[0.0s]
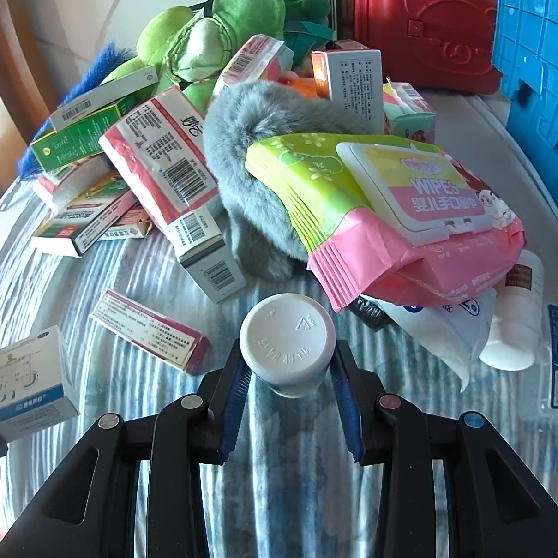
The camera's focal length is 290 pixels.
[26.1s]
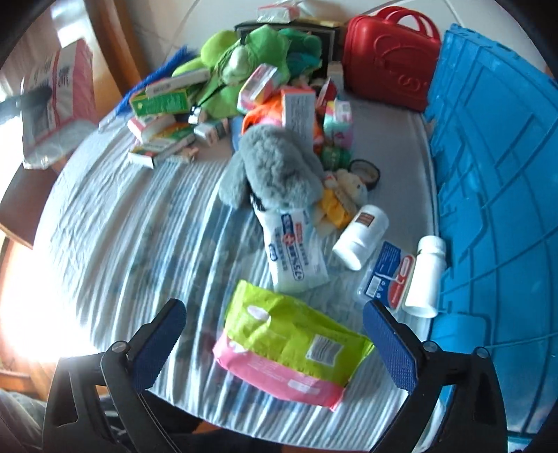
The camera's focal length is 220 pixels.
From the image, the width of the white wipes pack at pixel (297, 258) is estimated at 67 mm.
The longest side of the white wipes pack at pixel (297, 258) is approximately 99 mm.
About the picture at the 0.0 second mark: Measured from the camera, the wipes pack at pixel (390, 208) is 109 mm away.
